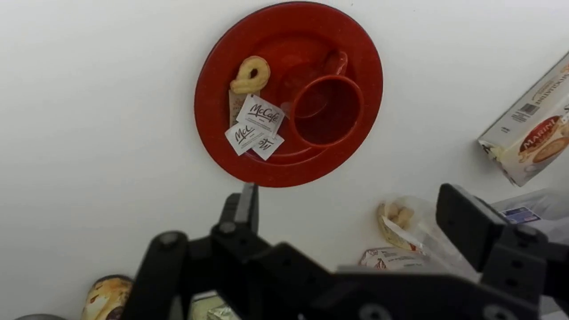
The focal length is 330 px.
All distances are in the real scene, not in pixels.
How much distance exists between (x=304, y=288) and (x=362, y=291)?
0.046 feet

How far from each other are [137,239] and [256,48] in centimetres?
34.1

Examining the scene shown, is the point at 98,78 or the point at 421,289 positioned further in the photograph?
the point at 98,78

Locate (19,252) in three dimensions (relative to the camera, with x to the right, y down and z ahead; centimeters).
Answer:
(-38.0, 13.1, 46.8)

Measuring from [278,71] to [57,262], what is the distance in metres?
0.436

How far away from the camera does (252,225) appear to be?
5.03 inches

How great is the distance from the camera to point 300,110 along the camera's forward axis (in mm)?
462

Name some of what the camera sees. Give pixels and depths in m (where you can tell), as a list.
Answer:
- round red plate [285, 176]: 0.509 m
- red cup [353, 113]: 0.407 m
- Marini biscuit box [539, 128]: 0.507 m
- ring biscuit [252, 73]

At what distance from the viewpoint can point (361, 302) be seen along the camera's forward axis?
74mm

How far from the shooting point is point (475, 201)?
0.139 meters

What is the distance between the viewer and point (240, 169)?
0.479 meters

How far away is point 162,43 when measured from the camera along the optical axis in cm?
38.2

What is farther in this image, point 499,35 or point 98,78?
point 499,35

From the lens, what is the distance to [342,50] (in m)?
0.433

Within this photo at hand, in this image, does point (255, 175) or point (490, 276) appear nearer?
point (490, 276)

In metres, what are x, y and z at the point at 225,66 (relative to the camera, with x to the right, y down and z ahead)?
(-0.073, -0.117, 0.402)

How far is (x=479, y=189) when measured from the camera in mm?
651

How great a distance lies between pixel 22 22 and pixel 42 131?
4.85 inches
